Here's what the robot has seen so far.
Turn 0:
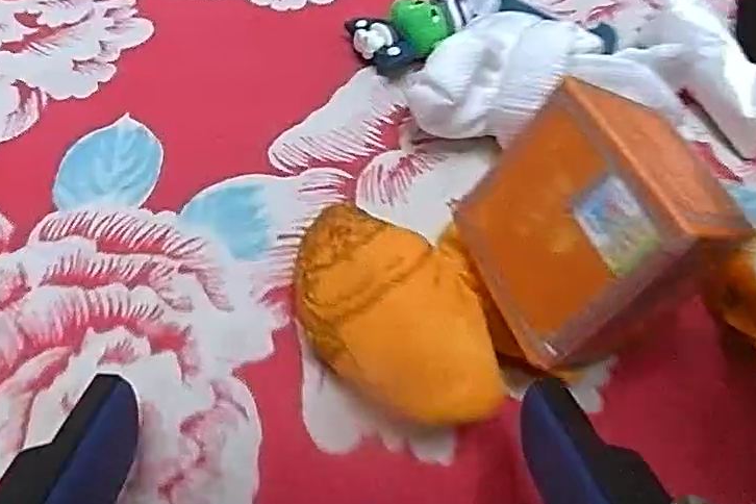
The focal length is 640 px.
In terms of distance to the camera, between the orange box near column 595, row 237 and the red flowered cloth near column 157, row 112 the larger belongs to the red flowered cloth.
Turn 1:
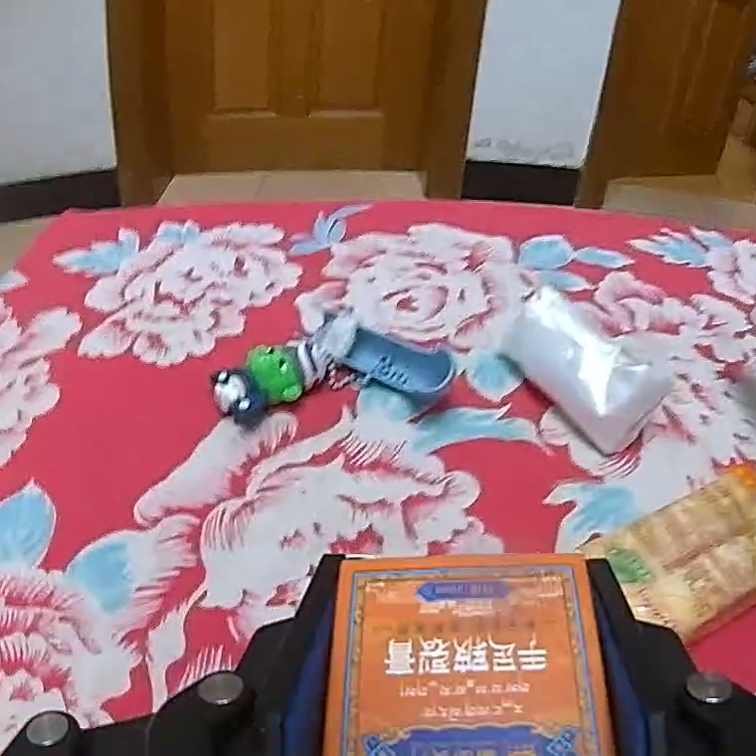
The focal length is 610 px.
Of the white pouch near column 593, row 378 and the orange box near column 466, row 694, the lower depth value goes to the orange box.
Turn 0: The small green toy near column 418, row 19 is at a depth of 20.7cm.
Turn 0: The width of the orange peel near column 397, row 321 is 4.0cm.
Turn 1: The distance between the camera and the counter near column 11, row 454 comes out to 18.5cm.
